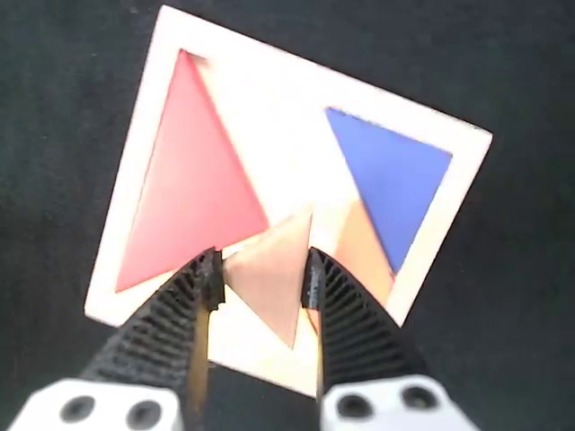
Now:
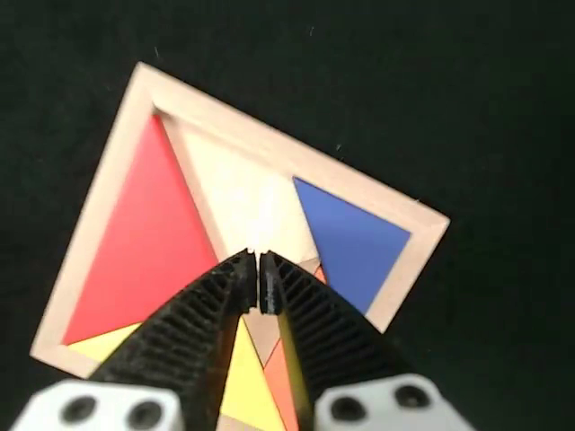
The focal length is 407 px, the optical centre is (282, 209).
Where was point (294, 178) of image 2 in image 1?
[326, 108]
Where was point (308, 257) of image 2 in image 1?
[347, 192]
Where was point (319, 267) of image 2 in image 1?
[359, 201]
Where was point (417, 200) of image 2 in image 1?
[456, 119]
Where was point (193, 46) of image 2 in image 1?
out of view
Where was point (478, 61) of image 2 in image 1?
out of view
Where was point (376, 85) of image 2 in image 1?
out of view
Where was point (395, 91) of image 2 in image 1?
out of view
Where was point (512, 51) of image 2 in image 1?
out of view
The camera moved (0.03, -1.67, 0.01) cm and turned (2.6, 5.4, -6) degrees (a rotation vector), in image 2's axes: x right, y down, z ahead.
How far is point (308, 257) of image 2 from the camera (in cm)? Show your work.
Match in image 1: (347, 192)
Lens distortion: small
Without the rotation = (347, 192) rotated by (-2.6, -5.4, 6) degrees = (309, 215)
Parallax in y = 215 - 257 = -42 px
Pixels from centre = 215 - 209 = 6 px
Depth = (focal length × move down - pixels from centre × move ahead) / parallax = (407 × (-1.67) - 6 × 0.01) / (-42) = (-679.69 - 0.06) / (-42) = -679.75 / (-42) = 16.2 cm
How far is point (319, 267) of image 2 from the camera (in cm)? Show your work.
Match in image 1: (359, 201)
Lens distortion: small
Without the rotation = (359, 201) rotated by (-2.6, -5.4, 6) degrees = (319, 225)
Parallax in y = 225 - 267 = -42 px
Pixels from centre = 225 - 209 = 16 px
Depth = (focal length × move down - pixels from centre × move ahead) / parallax = (407 × (-1.67) - 16 × 0.01) / (-42) = (-679.69 - 0.16) / (-42) = -679.85 / (-42) = 16.2 cm
